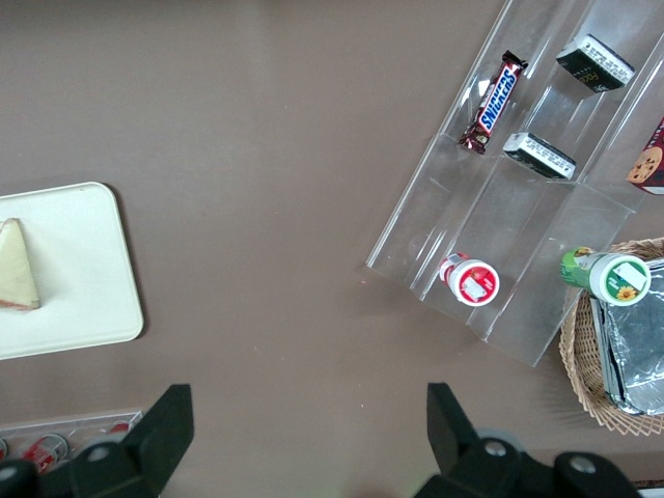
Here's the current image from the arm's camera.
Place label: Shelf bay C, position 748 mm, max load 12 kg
Work out how far the spot at (x=291, y=481) is from the tray at (x=78, y=301).
444 mm
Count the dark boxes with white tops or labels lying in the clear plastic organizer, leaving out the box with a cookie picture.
There are two of them.
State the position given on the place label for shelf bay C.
The position given is 748 mm.
Depth of the spot at (x=334, y=244) from the viewer?
622 mm
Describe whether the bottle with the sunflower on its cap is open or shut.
Shut, with its cap on
i need the depth for the spot at (x=444, y=223)
613 mm
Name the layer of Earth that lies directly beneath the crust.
The mantle lies directly beneath the crust.
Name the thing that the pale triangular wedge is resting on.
The wedge is resting on a white rectangular tray.
Which is nearer in depth, the tray at (x=78, y=301) or the spot at (x=544, y=253)?
the spot at (x=544, y=253)
